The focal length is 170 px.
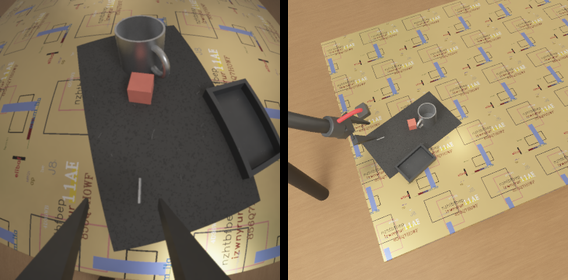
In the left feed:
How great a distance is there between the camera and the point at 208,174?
0.220 meters

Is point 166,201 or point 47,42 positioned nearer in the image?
point 166,201

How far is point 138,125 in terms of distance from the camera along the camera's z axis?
0.809ft

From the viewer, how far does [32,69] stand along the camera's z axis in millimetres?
302

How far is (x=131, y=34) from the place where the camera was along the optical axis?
0.846 feet

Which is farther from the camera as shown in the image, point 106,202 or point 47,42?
point 47,42

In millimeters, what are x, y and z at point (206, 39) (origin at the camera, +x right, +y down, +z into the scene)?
(144, -212, 308)

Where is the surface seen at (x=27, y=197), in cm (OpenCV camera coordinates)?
(-17.1, 9.0, 21.5)

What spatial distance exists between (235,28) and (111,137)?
40.5 cm

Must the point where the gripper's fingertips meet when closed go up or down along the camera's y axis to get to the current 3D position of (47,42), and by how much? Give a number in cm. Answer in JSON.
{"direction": "up", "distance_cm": 29.9}

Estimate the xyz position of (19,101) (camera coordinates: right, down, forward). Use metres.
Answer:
(-0.234, -0.076, 0.274)

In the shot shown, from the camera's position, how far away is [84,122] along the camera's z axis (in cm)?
25.3

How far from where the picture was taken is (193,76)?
0.897 ft

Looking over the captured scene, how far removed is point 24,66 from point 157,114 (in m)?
0.323

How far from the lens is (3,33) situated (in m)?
0.384

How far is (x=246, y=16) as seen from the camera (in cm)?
35.4

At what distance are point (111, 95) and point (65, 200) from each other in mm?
173

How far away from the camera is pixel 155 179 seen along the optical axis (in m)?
0.221

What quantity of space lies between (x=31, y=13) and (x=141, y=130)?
0.599 meters

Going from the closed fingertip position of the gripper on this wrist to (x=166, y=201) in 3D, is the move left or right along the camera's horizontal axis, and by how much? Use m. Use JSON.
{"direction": "right", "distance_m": 0.050}

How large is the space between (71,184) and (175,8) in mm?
467

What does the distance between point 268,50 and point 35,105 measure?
1.747 feet

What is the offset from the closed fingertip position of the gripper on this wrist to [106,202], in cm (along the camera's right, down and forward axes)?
(-2.8, 2.2, 5.7)
